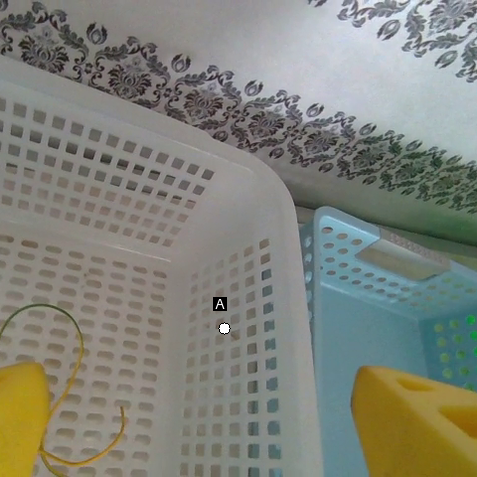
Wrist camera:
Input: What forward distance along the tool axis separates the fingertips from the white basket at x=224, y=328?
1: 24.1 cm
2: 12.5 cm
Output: 2
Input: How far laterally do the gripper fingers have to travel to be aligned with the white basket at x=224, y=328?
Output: 1.5 cm to the right
